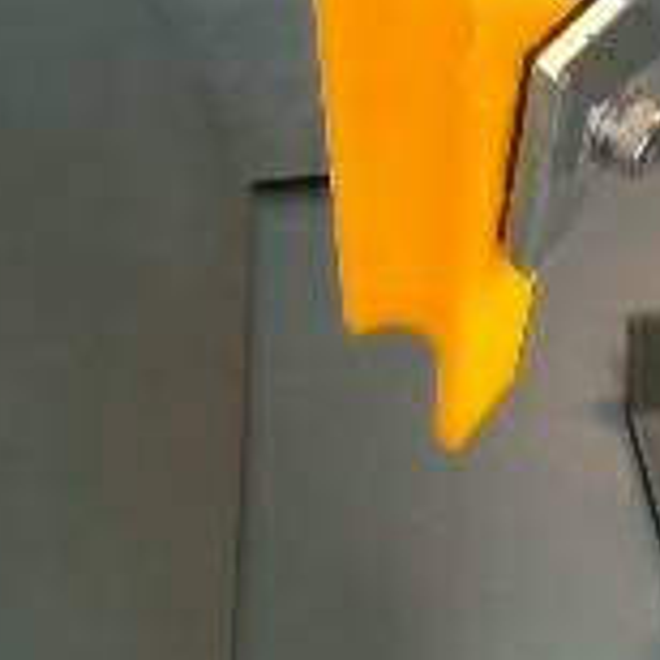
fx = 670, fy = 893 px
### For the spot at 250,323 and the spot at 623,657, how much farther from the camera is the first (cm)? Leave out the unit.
9.7

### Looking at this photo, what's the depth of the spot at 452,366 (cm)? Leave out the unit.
15.5

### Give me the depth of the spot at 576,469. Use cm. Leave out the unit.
34.0

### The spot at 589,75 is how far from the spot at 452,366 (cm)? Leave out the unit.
6.8

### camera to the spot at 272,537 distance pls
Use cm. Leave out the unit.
34.1

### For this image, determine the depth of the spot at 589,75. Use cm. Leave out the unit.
9.8

